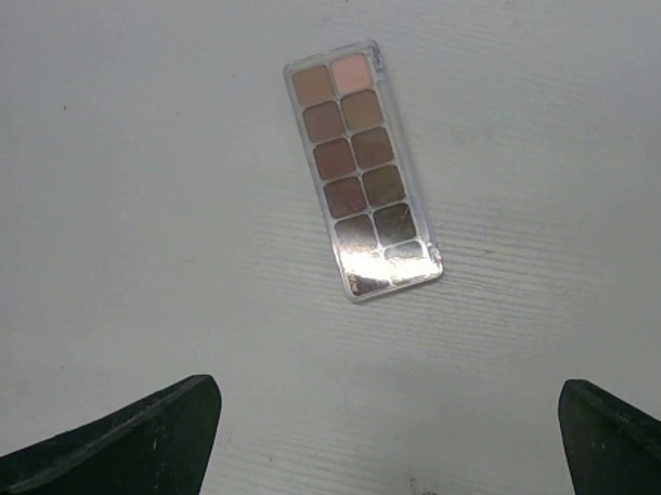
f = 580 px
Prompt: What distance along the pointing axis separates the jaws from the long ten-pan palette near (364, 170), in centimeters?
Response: Along the gripper's pointing direction, the long ten-pan palette near (364, 170) lies ahead of the fingertips by 17.1 centimeters.

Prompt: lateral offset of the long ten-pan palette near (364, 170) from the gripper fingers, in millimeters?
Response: To line the gripper up with the long ten-pan palette near (364, 170), it needs to move 19 millimeters to the left.

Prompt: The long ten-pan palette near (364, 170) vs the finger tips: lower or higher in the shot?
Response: The long ten-pan palette near (364, 170) is higher in the shot.

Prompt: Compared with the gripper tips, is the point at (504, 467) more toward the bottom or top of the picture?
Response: The point at (504, 467) is closer to the bottom edge than the gripper tips.

